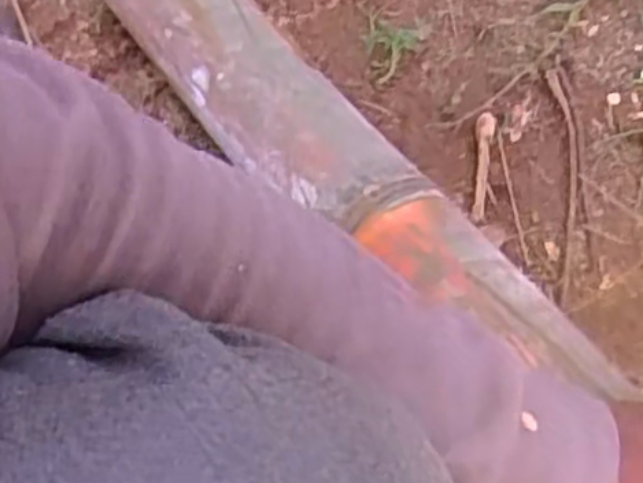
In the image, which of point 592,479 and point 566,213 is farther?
point 566,213

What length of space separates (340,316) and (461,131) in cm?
42.7

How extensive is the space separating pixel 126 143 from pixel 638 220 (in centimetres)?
48.6

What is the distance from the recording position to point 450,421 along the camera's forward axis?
314mm

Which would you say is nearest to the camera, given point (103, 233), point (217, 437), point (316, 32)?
point (217, 437)

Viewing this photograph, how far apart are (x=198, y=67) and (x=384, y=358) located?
1.233ft

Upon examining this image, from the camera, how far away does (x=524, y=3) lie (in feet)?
2.549

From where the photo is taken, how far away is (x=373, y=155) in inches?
21.36

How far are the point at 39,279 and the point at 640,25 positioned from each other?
2.018ft

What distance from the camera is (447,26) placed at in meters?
0.770

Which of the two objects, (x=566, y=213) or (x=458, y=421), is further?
(x=566, y=213)

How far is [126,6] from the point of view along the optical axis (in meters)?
0.698

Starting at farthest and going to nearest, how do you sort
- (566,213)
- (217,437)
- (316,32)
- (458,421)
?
(316,32) > (566,213) > (458,421) > (217,437)

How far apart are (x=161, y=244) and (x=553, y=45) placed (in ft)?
1.786

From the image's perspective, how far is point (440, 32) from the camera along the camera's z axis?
76.8cm

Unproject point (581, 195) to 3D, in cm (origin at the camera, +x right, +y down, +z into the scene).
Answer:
(18.8, -3.3, 67.8)

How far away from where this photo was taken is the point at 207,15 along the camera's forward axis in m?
0.655

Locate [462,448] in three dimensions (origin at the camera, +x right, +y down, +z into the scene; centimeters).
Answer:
(4.6, 6.7, 31.2)

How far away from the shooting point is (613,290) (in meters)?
0.642

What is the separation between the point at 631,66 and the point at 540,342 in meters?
0.373

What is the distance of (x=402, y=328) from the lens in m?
0.324

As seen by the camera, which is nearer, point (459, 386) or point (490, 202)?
point (459, 386)

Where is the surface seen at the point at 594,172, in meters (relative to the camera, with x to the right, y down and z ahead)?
(0.199, -0.051, 0.687)
